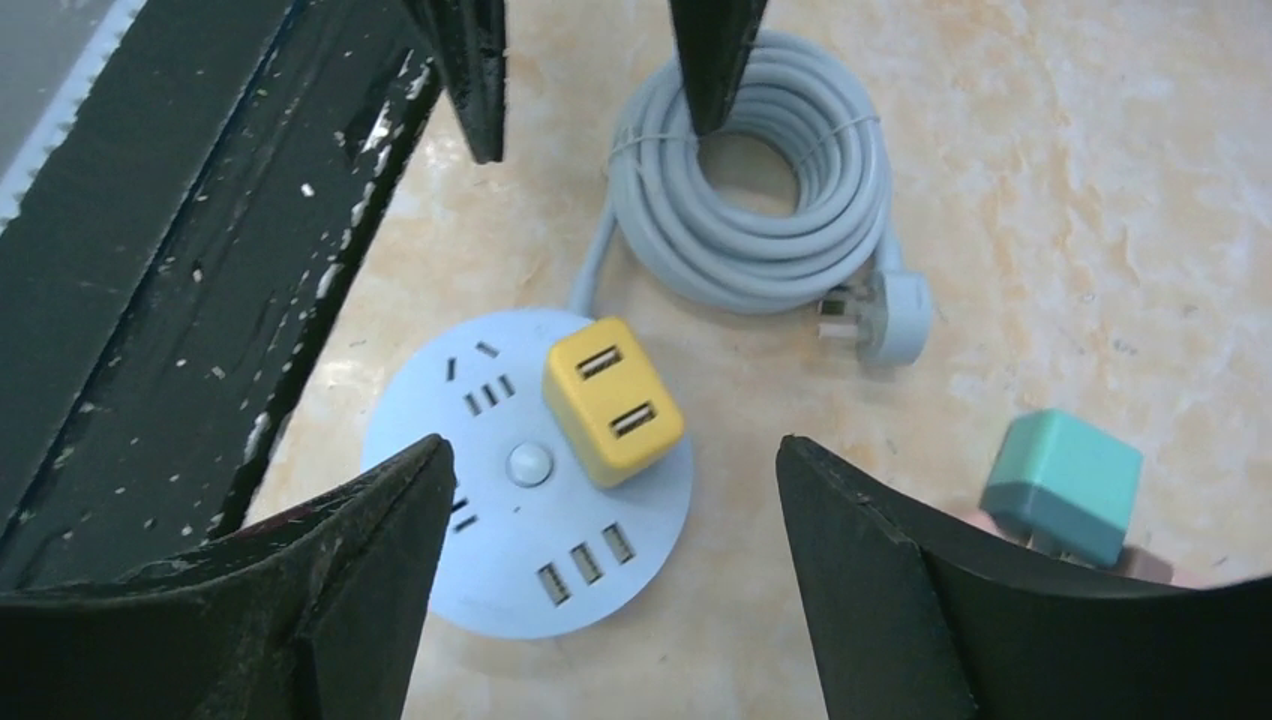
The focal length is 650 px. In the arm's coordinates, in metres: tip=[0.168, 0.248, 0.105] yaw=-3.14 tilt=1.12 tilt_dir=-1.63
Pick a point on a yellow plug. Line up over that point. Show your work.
Yellow plug: at (611, 404)
Where the gripper would land: (611, 462)
Gap right in the image ≈ 0.000 m
Gap up in the image ≈ 0.015 m
Image right, in the arm's axes = (cos(yaw), sin(yaw)) = (cos(-3.14), sin(-3.14)) = (-1.000, -0.002)
Image up, in the arm's axes = (-sin(yaw), cos(yaw)) = (0.002, -1.000)
Move = gap right × image right + gap up × image up = 0.000 × (-1.000, -0.002) + 0.015 × (0.002, -1.000) = (0.000, -0.015) m
Goal = tip + move = (0.168, 0.248) + (0.000, -0.015) = (0.168, 0.233) m
Distance to move = √(0.000² + (-0.015)²) = 0.015 m
Already lined up (within 0.02 m)? 0.015 < 0.02, so yes
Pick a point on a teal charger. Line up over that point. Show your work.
Teal charger: at (1058, 498)
Where the gripper would land: (611, 462)
Gap right in the image ≈ 0.163 m
Gap up in the image ≈ -0.007 m
Image right, in the arm's axes = (cos(yaw), sin(yaw)) = (cos(-3.14), sin(-3.14)) = (-1.000, -0.002)
Image up, in the arm's axes = (-sin(yaw), cos(yaw)) = (0.002, -1.000)
Move = gap right × image right + gap up × image up = 0.163 × (-1.000, -0.002) + (-0.007) × (0.002, -1.000) = (-0.163, 0.007) m
Goal = tip + move = (0.168, 0.248) + (-0.163, 0.007) = (0.005, 0.255) m
Distance to move = √((-0.163)² + 0.007²) = 0.163 m
Already lined up (within 0.02 m)? 0.163 ≥ 0.02, so no
